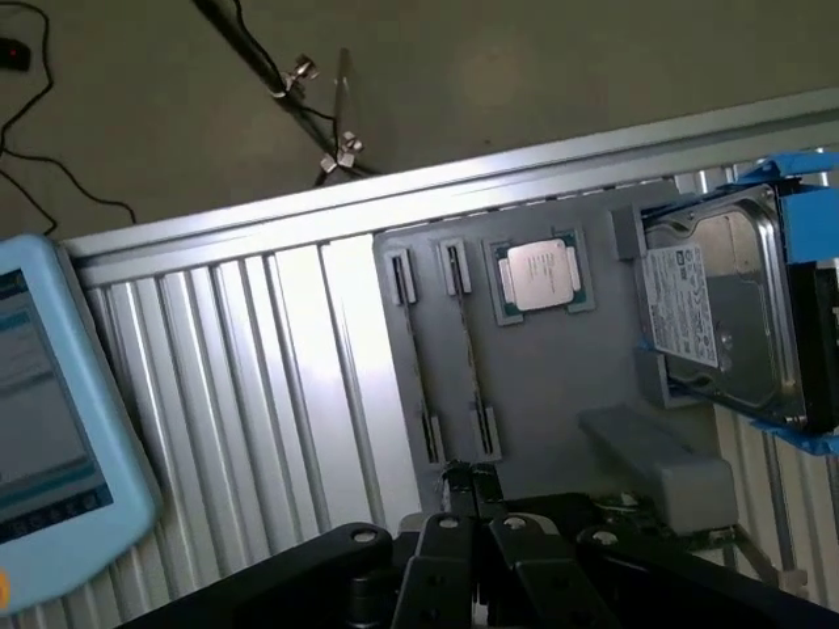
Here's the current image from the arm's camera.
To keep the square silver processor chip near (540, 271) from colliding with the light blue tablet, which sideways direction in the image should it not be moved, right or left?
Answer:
left
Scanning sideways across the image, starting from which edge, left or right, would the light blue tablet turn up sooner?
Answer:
left
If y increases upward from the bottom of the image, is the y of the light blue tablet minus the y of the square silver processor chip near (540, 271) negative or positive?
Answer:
negative
